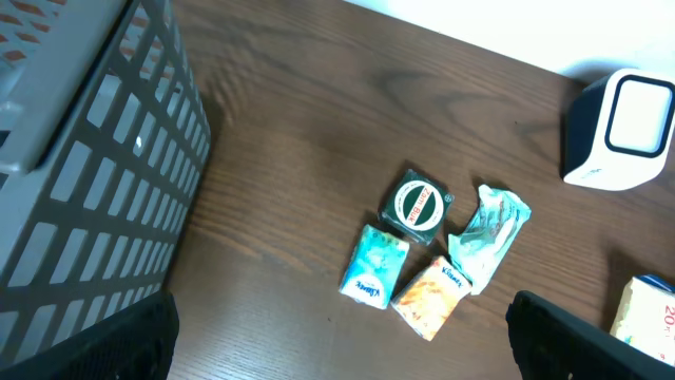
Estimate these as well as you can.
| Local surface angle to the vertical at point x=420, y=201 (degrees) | 89° |
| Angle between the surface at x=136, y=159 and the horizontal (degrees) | 85° |
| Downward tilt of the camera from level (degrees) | 76° |
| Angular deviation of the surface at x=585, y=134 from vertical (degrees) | 11° |
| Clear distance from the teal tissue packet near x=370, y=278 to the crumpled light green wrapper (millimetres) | 47 millimeters |
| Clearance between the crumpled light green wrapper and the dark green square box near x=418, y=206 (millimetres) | 13 millimeters |
